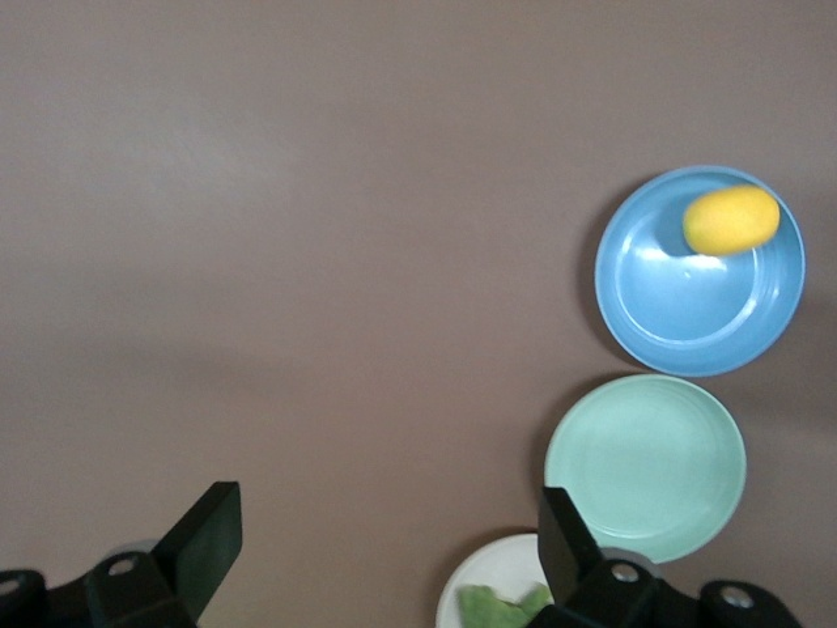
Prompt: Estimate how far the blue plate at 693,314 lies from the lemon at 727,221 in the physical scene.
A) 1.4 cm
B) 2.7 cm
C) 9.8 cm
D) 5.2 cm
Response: C

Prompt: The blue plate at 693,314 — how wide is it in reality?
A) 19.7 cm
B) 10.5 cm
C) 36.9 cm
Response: A

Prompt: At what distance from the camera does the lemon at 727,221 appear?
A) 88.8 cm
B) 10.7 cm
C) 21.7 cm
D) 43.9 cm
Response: D

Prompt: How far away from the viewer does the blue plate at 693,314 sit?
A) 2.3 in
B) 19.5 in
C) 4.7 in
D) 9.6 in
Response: B

